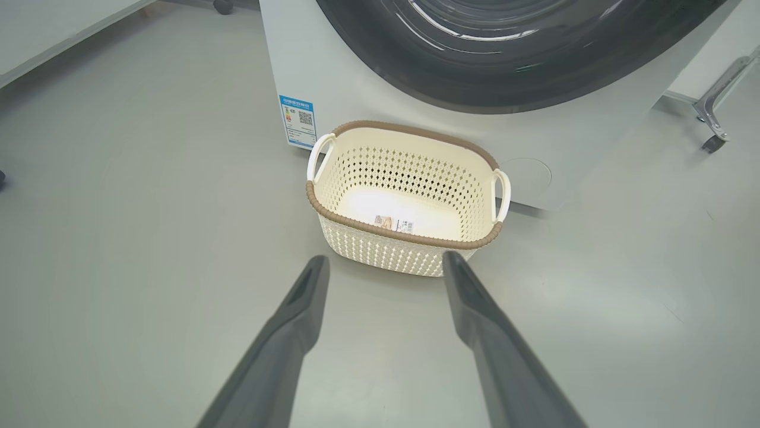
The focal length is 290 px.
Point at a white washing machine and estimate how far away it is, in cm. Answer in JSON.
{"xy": [355, 89], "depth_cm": 46.1}
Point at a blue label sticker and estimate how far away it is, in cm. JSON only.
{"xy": [297, 120], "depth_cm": 54.7}
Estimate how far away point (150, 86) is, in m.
0.707
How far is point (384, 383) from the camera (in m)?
0.384
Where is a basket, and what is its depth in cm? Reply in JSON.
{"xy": [404, 235], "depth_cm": 34.5}
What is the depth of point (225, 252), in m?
0.469
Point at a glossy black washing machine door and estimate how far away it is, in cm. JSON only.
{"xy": [505, 77], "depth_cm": 36.3}
